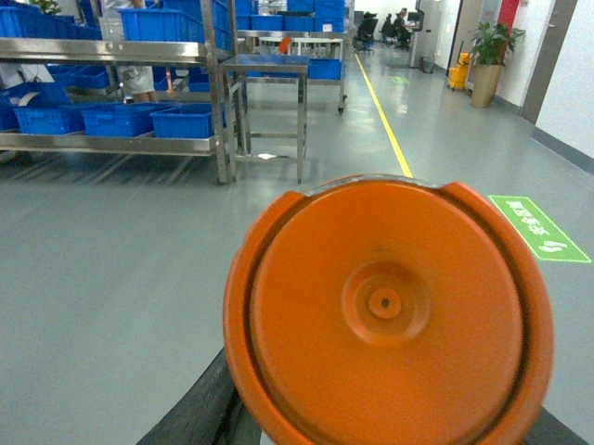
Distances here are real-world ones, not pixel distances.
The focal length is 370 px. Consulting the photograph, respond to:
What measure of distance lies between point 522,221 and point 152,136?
2381 millimetres

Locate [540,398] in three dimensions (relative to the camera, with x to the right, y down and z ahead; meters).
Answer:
(0.046, 0.033, 0.073)

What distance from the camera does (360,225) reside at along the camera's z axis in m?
0.070

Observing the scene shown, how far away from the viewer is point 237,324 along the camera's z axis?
2.66 inches

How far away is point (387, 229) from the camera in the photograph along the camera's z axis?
6.9cm

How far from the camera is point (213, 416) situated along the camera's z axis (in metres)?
0.067

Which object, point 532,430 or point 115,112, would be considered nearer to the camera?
point 532,430

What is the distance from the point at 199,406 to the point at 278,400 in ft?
0.049

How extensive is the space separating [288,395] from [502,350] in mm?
39

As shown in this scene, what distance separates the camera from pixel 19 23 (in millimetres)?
2034

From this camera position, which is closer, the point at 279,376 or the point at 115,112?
the point at 279,376

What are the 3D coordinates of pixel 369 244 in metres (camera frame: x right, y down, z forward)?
(0.012, 0.002, 0.071)

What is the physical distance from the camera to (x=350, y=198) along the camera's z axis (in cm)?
6.8

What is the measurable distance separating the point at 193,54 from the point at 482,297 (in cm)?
230.4

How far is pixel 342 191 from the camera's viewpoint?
0.068 metres

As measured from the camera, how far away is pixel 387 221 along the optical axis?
0.069 metres

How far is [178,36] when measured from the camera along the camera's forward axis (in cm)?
202.1

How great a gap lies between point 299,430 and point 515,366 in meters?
0.040

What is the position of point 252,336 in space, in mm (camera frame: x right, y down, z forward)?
(-9, 19, 68)
